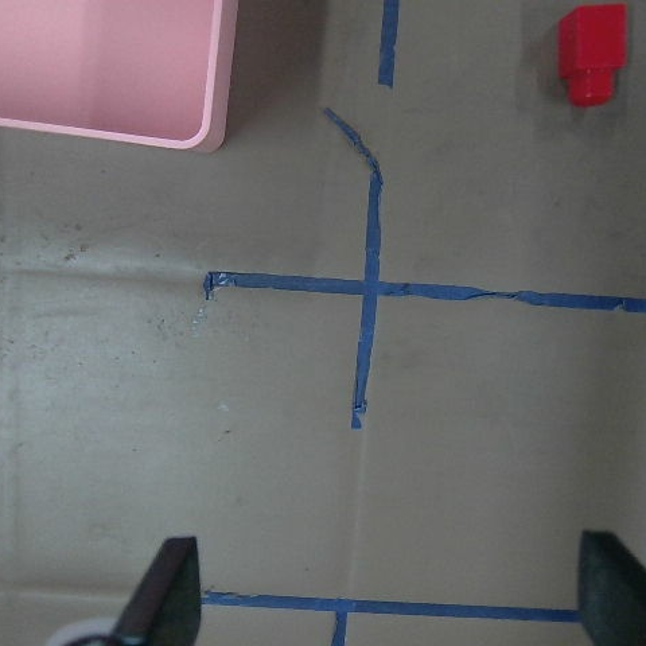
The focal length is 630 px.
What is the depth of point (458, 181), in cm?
42.7
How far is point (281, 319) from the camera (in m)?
0.438
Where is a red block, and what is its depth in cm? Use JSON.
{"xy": [590, 51], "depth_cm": 38.5}
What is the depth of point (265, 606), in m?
0.471
